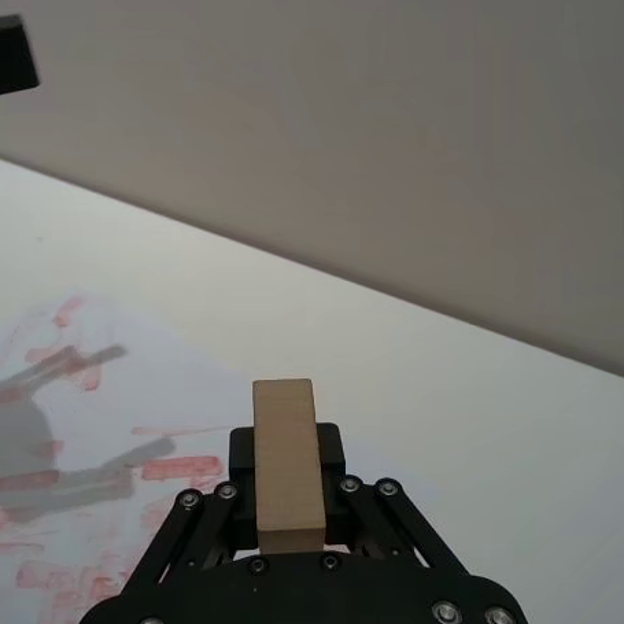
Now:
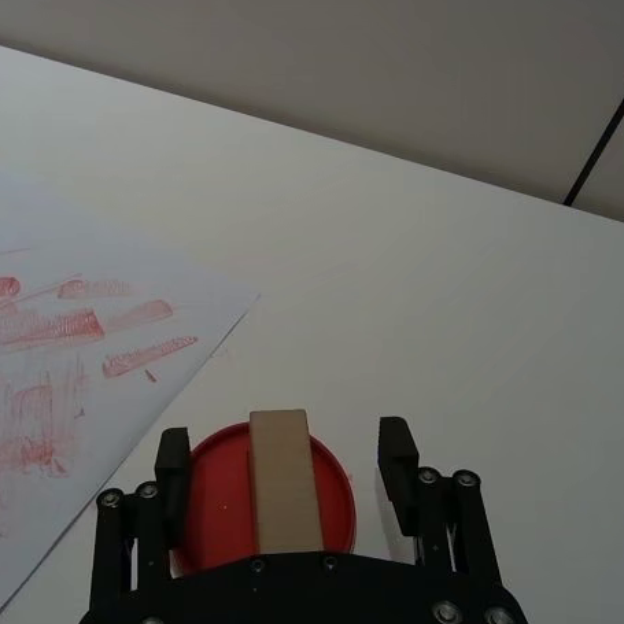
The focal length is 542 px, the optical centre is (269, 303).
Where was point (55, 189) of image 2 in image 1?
[242, 369]
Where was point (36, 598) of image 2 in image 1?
out of view
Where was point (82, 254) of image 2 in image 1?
hidden
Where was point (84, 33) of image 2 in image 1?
[258, 222]
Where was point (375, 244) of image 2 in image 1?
[542, 443]
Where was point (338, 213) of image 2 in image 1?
[501, 407]
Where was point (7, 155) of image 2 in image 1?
[198, 333]
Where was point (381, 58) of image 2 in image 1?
[540, 267]
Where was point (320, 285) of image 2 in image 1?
[495, 484]
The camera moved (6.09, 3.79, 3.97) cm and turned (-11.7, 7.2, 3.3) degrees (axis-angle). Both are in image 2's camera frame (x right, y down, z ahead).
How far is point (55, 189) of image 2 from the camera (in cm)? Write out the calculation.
In image 1: (242, 369)
Lens distortion: small
Corrected for the turn = (242, 369) rotated by (11.7, -7.2, -3.3) degrees = (174, 261)
Shift in x = 174 - 55 = 119 px
Pixels from centre = 174 - 269 = -95 px
Depth = (focal length * move right - pixels from centre * move ahead) / shift = (542 * 6.09 - (-95) * 3.97) / 119 = (3300.78 - (-377.15)) / 119 = 3677.93 / 119 = 30.9 cm
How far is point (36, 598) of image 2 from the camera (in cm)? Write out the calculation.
In image 1: out of view, so can't triangulate
Depth ~ 17.4 cm
